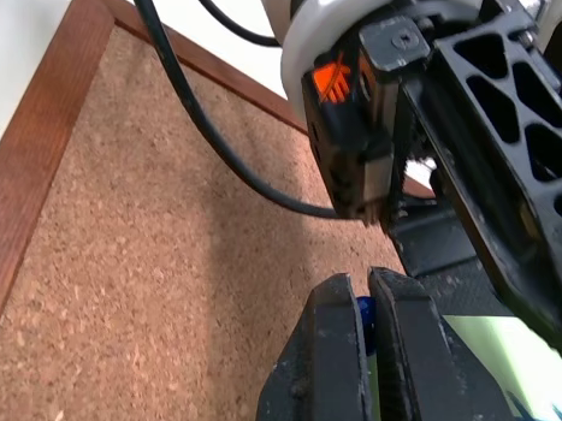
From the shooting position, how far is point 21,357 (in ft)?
0.405

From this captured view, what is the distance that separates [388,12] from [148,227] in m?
0.105

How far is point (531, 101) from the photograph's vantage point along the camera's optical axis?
0.090m

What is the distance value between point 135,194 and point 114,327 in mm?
52

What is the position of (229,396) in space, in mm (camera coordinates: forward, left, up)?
(153, 17, -61)

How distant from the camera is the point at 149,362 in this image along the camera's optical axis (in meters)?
0.143

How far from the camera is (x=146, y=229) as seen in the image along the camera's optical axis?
16.8 centimetres

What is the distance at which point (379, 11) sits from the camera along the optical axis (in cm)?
11.7

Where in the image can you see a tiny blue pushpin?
(364, 308)

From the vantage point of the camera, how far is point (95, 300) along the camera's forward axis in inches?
5.65

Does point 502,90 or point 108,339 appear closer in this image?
point 502,90

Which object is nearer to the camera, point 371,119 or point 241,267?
point 371,119

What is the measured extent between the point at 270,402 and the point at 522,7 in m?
0.098

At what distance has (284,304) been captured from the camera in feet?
0.615

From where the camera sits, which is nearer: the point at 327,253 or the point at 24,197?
the point at 24,197

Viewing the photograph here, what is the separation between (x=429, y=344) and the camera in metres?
0.068

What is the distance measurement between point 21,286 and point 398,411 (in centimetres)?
11.2

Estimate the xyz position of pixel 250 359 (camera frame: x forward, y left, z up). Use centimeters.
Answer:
(16.5, 1.0, -5.2)
